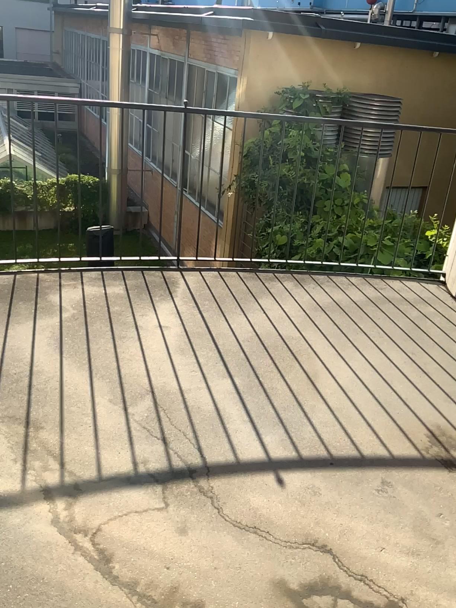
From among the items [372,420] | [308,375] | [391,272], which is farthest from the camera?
[391,272]

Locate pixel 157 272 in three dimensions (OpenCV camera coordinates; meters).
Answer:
(-0.46, -0.21, 3.90)

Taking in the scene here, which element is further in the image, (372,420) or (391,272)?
(391,272)

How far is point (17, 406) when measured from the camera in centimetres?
243

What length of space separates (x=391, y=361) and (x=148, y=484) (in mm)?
1532

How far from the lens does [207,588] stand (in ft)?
5.72

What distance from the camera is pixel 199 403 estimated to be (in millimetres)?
2573

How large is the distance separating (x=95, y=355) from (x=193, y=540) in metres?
1.19

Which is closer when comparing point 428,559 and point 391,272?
point 428,559

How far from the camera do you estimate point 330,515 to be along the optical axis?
6.72ft

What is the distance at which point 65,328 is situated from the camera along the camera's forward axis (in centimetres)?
306

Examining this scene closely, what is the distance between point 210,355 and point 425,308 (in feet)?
5.13

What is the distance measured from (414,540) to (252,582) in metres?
0.58

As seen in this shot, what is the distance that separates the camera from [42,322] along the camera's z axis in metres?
3.09

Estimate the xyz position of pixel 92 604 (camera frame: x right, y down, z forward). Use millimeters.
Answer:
(-369, 822, 1659)

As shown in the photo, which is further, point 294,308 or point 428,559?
point 294,308

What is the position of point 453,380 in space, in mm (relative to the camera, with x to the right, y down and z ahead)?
(1124, 385, 2966)

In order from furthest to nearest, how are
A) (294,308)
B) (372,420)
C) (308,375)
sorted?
(294,308) → (308,375) → (372,420)

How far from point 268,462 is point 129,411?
0.61 m

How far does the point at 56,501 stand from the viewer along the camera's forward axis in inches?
78.0

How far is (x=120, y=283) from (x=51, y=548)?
2039 mm

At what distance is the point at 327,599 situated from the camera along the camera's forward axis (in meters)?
1.74

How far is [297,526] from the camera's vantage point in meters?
1.99
